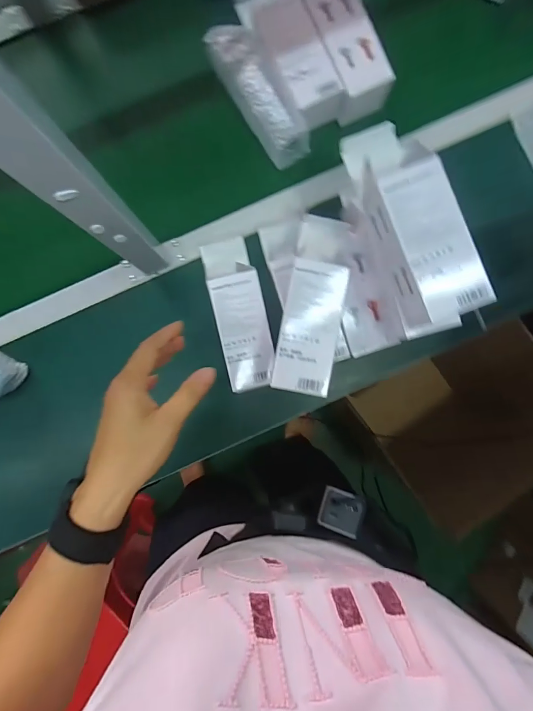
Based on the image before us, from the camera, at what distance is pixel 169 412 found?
0.31m

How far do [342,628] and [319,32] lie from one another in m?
0.69

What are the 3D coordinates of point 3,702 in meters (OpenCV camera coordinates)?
(-0.180, 0.237, 0.258)

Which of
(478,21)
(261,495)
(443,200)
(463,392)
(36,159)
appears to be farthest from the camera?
(261,495)

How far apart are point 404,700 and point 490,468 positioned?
1116 mm

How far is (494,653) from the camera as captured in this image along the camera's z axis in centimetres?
20.1

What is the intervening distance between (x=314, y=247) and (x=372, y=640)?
0.44 m

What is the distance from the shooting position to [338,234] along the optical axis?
53.7 cm

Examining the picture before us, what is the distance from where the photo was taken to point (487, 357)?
1.08 meters

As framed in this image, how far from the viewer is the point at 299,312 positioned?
1.523 feet

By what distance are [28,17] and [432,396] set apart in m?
1.30

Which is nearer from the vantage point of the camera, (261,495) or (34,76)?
(34,76)

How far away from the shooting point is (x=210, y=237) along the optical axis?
60.0 cm

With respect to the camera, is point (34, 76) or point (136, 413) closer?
point (136, 413)

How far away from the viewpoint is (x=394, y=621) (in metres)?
0.21

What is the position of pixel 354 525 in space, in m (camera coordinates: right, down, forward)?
(0.102, 0.197, 0.436)

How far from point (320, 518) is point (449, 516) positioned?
968 millimetres

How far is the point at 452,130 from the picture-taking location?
0.65 meters

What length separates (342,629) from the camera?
207mm

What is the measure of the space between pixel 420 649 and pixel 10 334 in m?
0.67

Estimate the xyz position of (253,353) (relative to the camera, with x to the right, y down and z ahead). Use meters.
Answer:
(-0.018, -0.003, 0.537)

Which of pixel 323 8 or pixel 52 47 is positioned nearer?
pixel 323 8

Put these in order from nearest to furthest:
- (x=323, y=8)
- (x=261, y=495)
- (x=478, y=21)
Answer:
(x=323, y=8) → (x=478, y=21) → (x=261, y=495)
